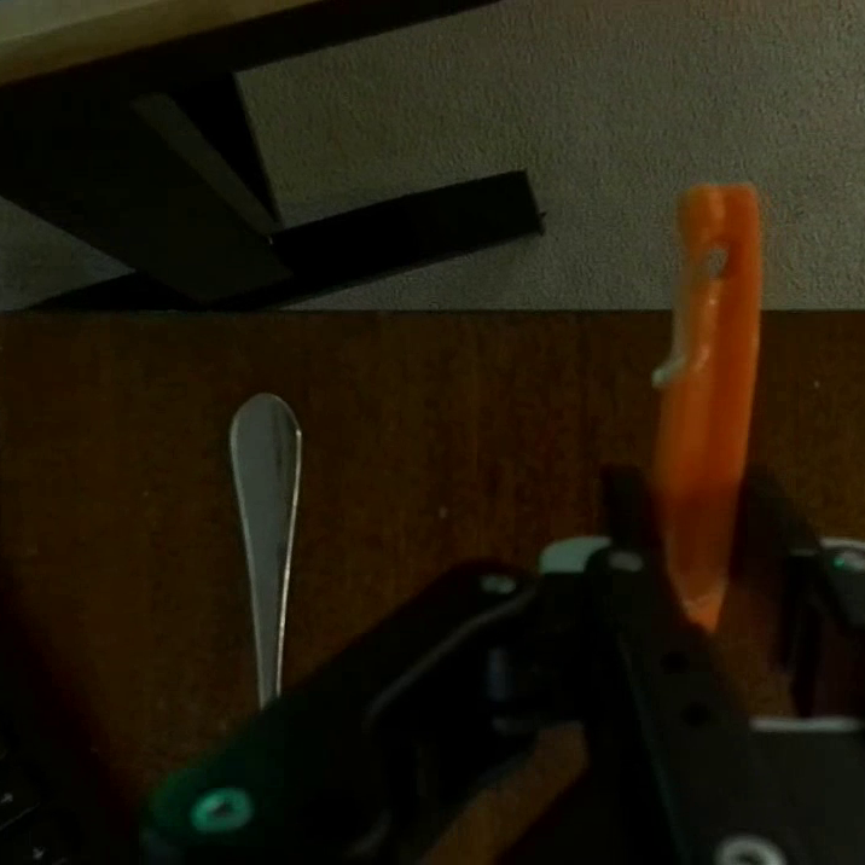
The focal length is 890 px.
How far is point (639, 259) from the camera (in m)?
1.093
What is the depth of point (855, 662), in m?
0.104
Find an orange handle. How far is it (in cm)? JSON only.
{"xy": [706, 377], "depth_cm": 15.6}
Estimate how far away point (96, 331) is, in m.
0.302
